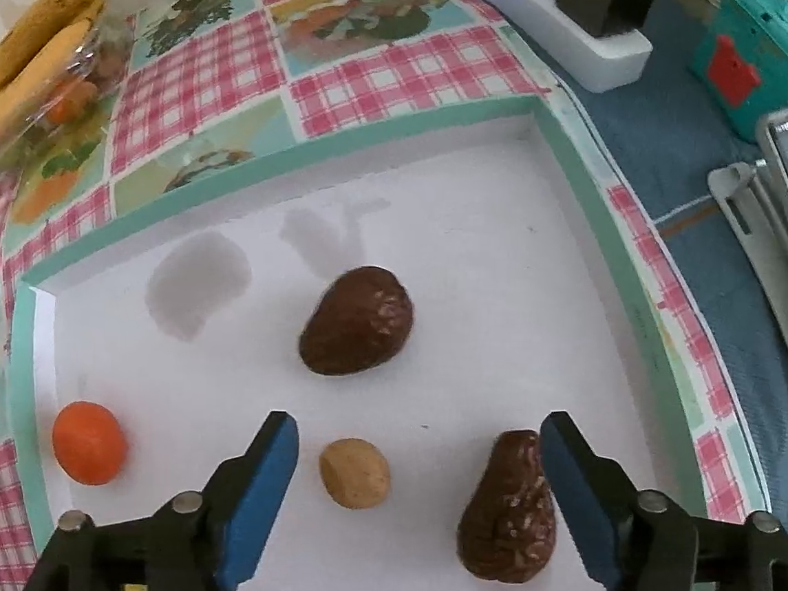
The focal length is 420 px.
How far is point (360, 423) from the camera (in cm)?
15.9
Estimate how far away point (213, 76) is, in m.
0.217
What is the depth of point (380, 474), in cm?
14.0
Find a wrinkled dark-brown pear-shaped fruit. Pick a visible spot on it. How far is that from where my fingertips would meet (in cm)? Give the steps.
Where the fingertips would meet: at (419, 425), depth ≈ 12.9 cm
Wrinkled dark-brown pear-shaped fruit: at (358, 328), depth ≈ 14.3 cm
Forward = object depth − fingertip depth = 14.3 − 12.9 = 1.4 cm
Right of the fingertips ≈ -2.1 cm
Down from the fingertips ≈ -3.0 cm
Total distance = √(forward² + right² + down²) = √(1.4² + (-2.1)² + (-3.0)²) = 3.9 cm
